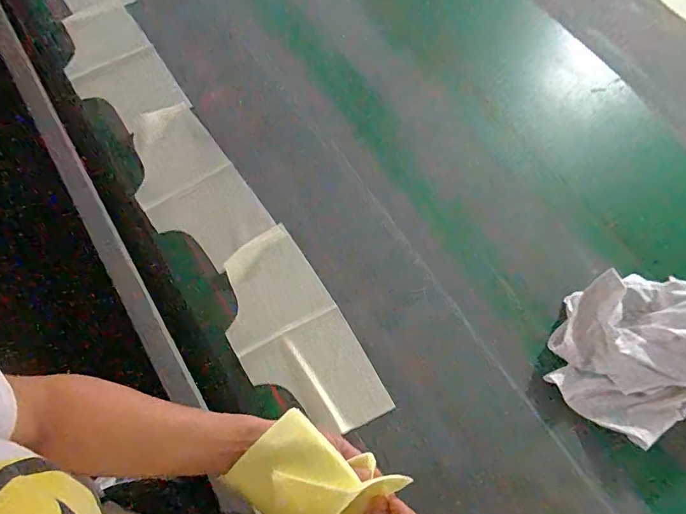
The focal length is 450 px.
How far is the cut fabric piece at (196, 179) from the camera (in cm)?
70.7
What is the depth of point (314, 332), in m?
0.616
